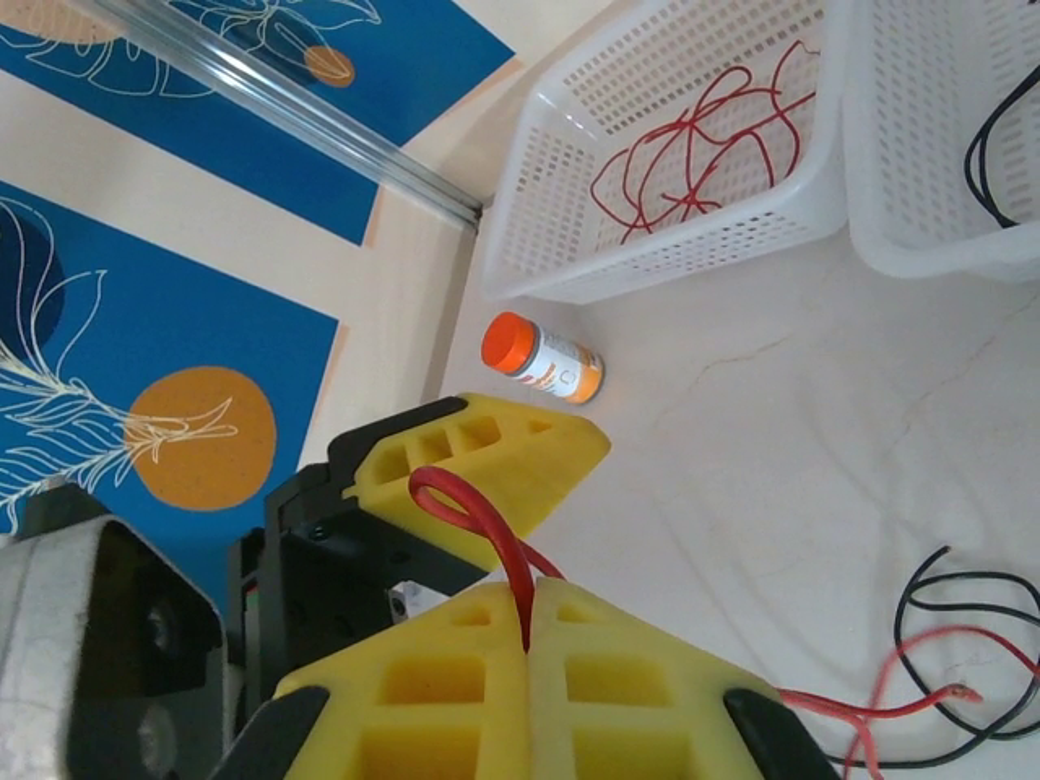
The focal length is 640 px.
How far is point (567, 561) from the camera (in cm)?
55.4
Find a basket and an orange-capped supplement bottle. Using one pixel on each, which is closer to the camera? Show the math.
Basket: at (629, 80), depth ≈ 62.0 cm
Orange-capped supplement bottle: at (540, 358), depth ≈ 54.7 cm
Depths: 54.7 < 62.0
Closer to the camera: orange-capped supplement bottle
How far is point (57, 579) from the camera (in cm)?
9.1
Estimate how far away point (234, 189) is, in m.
0.756
